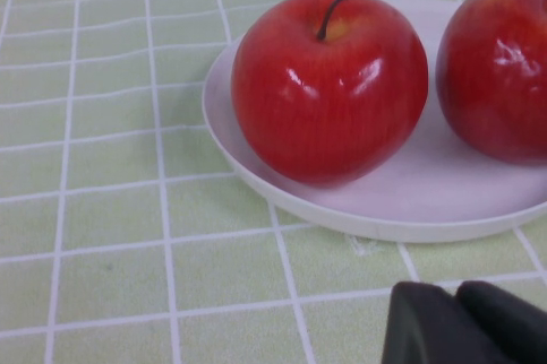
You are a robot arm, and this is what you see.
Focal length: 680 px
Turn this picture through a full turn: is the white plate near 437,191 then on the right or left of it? right
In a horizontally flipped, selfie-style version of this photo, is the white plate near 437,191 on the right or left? left
